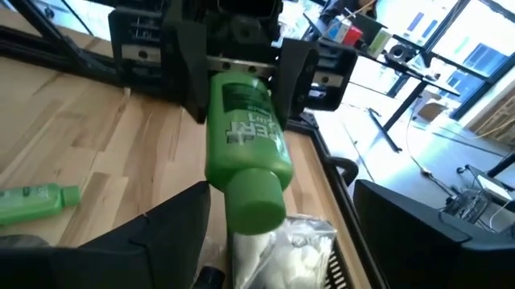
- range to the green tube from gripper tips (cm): 30.4
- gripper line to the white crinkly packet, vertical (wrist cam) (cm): down by 16.6
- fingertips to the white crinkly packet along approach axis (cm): 14.6
